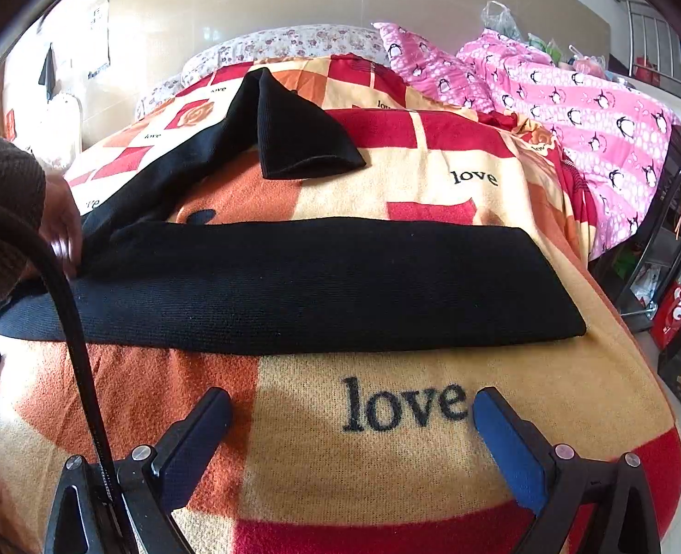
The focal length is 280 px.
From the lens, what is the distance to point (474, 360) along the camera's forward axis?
0.121 metres

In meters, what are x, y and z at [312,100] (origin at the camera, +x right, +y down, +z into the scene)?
(-0.078, -0.487, 0.670)

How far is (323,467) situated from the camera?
0.088 meters

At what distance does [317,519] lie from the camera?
2.85 inches

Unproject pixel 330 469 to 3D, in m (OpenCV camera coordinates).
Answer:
(-0.004, 0.070, 0.088)

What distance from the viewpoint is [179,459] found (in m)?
0.062

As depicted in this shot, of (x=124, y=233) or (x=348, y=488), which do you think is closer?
(x=348, y=488)

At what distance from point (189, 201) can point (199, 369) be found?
0.701 feet

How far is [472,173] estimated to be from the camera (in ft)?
0.924

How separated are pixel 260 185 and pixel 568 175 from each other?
55.6 centimetres

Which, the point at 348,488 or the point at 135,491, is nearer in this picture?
the point at 135,491

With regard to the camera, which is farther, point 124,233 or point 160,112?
point 160,112

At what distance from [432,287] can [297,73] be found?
845 mm

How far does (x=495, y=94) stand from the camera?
2.654 ft

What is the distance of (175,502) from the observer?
0.051m

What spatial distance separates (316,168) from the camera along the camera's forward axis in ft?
0.916

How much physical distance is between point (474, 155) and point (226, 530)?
39.1cm
